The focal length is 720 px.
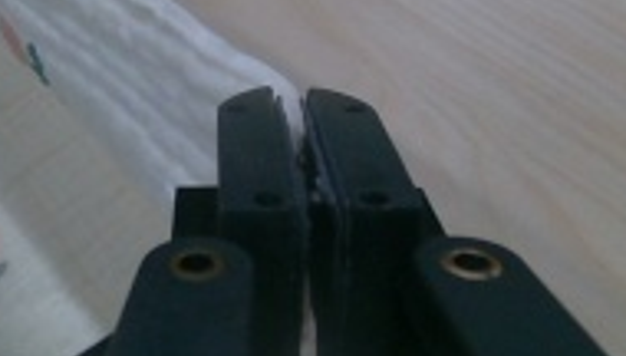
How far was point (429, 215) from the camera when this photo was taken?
0.084 metres

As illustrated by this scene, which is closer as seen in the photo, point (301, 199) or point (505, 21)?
point (301, 199)

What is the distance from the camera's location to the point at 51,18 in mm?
169

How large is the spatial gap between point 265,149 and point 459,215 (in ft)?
0.465

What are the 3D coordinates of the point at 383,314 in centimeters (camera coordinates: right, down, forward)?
(0.7, 1.5, 8.1)

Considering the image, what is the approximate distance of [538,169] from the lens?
0.231 m

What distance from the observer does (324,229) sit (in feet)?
0.280

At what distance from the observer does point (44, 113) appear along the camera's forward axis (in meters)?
0.250

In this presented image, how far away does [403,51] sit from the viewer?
26.3cm

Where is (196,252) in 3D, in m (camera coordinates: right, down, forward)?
(-0.012, 0.007, 0.073)

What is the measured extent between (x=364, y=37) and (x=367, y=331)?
20.0 centimetres

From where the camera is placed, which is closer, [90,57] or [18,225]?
[90,57]

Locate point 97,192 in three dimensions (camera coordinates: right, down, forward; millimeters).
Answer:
(-71, 5, 229)

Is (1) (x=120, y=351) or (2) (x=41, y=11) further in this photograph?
(2) (x=41, y=11)

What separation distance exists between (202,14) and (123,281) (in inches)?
4.62

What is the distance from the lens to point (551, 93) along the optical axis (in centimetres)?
24.9

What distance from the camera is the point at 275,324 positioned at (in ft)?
0.263

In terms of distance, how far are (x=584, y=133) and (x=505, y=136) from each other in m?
0.024

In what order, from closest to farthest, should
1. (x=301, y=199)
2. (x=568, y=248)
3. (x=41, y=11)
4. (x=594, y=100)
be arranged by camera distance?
1. (x=301, y=199)
2. (x=41, y=11)
3. (x=568, y=248)
4. (x=594, y=100)

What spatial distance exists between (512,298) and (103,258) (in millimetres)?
168

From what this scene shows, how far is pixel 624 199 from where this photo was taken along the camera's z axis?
0.736 feet

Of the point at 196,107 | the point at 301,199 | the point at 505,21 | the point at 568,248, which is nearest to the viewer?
the point at 301,199
